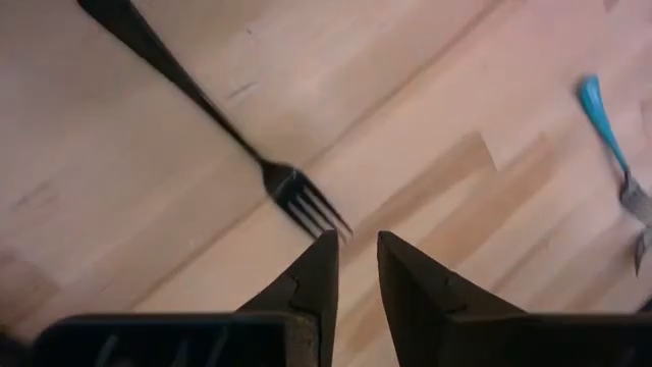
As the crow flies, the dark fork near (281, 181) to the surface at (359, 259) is 0.08 m.
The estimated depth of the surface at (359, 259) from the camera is 0.22 m.
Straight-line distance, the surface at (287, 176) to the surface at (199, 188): 0.05 m.
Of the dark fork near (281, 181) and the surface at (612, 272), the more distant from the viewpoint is the surface at (612, 272).
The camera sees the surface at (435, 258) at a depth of 0.24 m.
